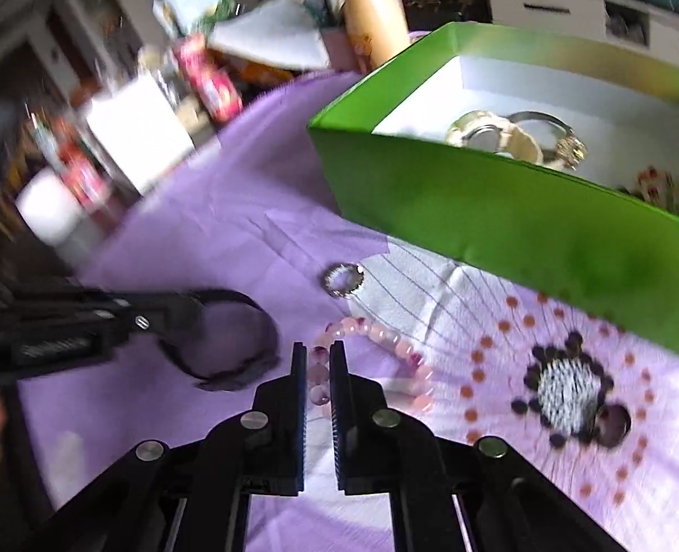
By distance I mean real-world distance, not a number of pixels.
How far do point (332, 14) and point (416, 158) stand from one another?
38.6 cm

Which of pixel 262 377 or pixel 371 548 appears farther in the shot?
pixel 262 377

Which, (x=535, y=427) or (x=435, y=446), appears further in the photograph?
(x=535, y=427)

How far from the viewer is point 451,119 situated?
0.260 meters

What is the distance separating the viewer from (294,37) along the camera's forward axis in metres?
0.372

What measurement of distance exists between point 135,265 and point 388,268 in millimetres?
222

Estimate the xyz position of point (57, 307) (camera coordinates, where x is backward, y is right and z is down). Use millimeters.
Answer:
(-98, -107, 13)

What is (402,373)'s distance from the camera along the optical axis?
152mm

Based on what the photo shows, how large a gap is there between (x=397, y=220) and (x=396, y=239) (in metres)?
0.016

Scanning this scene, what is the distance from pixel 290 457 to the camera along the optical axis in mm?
69

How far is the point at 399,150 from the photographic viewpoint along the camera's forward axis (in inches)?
5.53

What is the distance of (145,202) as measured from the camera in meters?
0.337

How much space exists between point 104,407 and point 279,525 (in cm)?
14.9

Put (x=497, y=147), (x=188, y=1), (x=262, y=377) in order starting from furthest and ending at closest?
(x=188, y=1) > (x=497, y=147) > (x=262, y=377)

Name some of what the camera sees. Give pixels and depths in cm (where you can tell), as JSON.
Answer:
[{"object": "pale gold watch", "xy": [493, 136], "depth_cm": 19.3}, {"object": "pink bead bracelet", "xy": [381, 335]}]

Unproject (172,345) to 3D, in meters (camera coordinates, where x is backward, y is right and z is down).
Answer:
(-0.199, -0.106, 0.046)

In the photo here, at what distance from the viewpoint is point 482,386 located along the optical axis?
0.447ft

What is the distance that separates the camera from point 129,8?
85.24 inches
